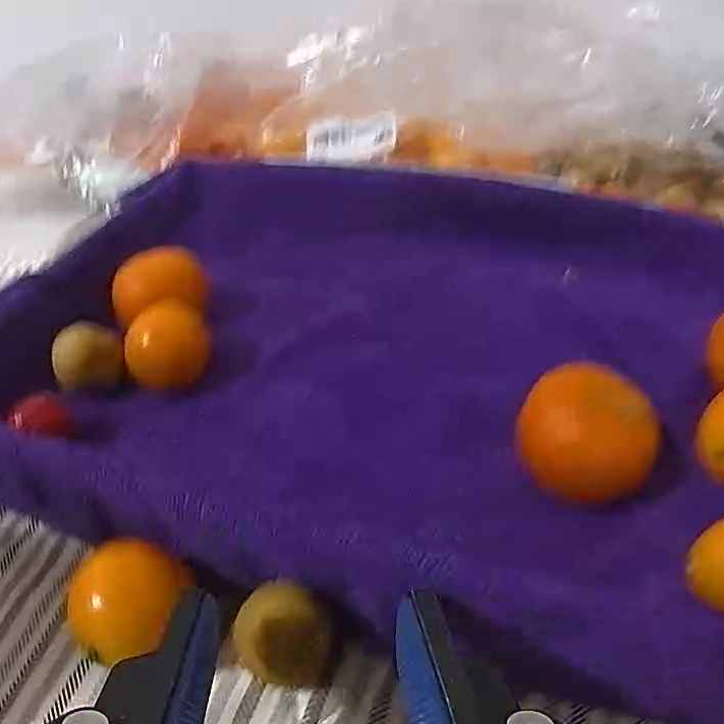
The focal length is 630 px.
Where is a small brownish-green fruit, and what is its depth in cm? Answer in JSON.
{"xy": [88, 354], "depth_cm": 21.6}
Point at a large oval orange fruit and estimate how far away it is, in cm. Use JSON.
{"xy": [586, 428], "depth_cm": 15.3}
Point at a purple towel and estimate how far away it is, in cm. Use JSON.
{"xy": [387, 317], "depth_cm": 24.0}
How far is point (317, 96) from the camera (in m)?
0.335
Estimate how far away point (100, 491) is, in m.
0.157
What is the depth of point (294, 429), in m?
0.204
